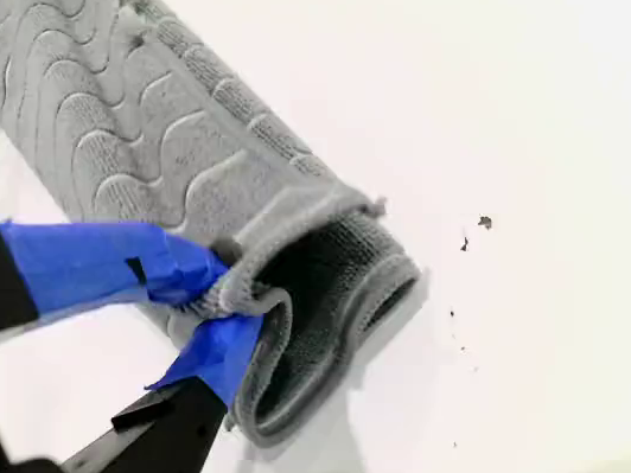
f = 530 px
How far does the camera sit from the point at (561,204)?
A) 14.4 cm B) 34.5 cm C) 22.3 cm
A

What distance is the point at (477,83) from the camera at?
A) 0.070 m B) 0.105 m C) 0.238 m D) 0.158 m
D

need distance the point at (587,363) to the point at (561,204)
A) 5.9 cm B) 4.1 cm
B

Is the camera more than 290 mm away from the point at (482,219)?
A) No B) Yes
A

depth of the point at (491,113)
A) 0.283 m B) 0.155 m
B

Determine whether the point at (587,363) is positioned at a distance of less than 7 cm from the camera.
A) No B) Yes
A

